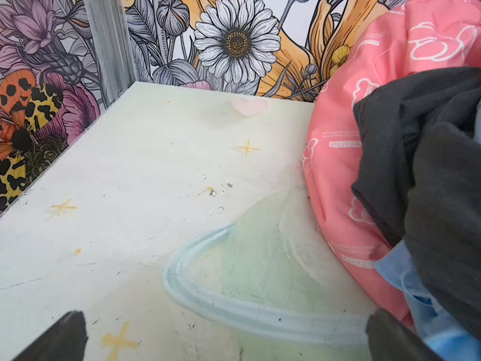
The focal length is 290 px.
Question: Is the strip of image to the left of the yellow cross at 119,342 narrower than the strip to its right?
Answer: Yes

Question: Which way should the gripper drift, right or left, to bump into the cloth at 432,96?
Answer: Right

